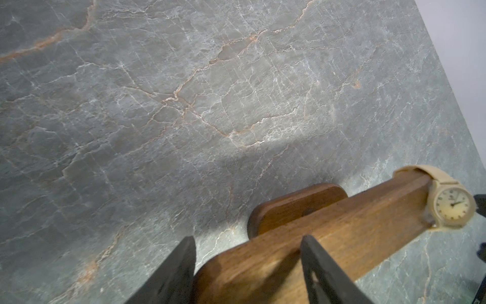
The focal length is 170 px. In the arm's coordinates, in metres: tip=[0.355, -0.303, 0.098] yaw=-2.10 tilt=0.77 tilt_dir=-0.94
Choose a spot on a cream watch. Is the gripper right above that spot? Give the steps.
Cream watch: at (446, 200)
Spot straight below the gripper: (245, 246)
Gap right in the image ≈ 0.157 m
Gap up in the image ≈ 0.021 m
Image right, in the arm's axes = (cos(yaw), sin(yaw)) = (cos(-2.10), sin(-2.10)) = (-0.505, -0.863)
Image up, in the arm's axes = (-sin(yaw), cos(yaw)) = (0.863, -0.505)
Move = gap right · image right + gap up · image up = 0.157 · (-0.505, -0.863) + 0.021 · (0.863, -0.505) = (-0.061, -0.146) m
New position = tip + move = (0.355, -0.303) + (-0.061, -0.146) = (0.294, -0.449) m
Distance to move = √((-0.061)² + (-0.146)²) = 0.158 m
Lined up (within 0.02 m)? 0.158 ≥ 0.02, so no
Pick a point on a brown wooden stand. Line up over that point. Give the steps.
Brown wooden stand: at (363, 227)
Spot straight below the gripper: (245, 246)
Gap right in the image ≈ 0.083 m
Gap up in the image ≈ 0.005 m
Image right, in the arm's axes = (cos(yaw), sin(yaw)) = (cos(-2.10), sin(-2.10)) = (-0.505, -0.863)
Image up, in the arm's axes = (-sin(yaw), cos(yaw)) = (0.863, -0.505)
Move = gap right · image right + gap up · image up = 0.083 · (-0.505, -0.863) + 0.005 · (0.863, -0.505) = (-0.038, -0.074) m
New position = tip + move = (0.355, -0.303) + (-0.038, -0.074) = (0.317, -0.377) m
Distance to move = √((-0.038)² + (-0.074)²) = 0.083 m
Lined up already (within 0.02 m)? 0.083 ≥ 0.02, so no
